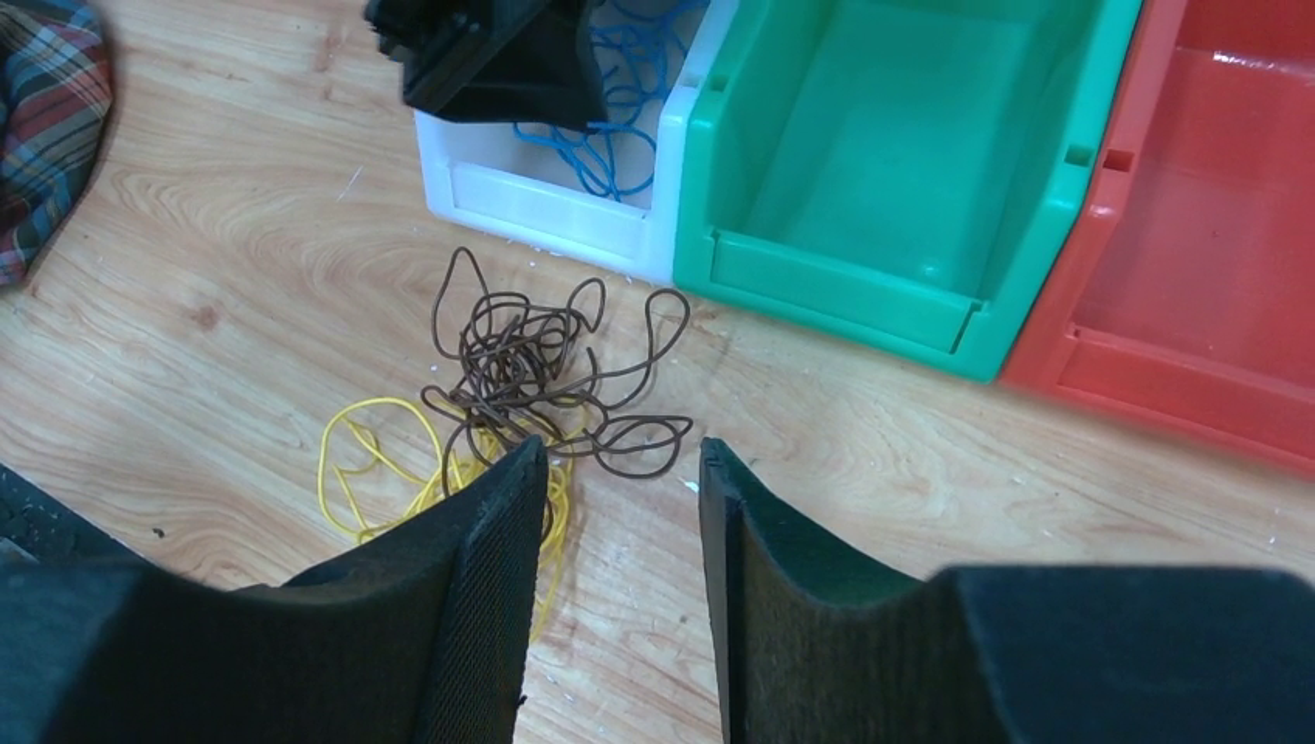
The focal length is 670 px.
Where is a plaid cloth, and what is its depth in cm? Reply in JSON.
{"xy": [51, 45], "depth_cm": 39.7}
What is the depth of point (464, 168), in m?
0.281
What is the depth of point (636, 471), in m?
0.275
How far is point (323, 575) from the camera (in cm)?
7.4
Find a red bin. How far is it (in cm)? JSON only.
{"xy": [1207, 233], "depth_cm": 24.8}
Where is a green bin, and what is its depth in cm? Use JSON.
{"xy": [897, 123], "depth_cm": 28.8}
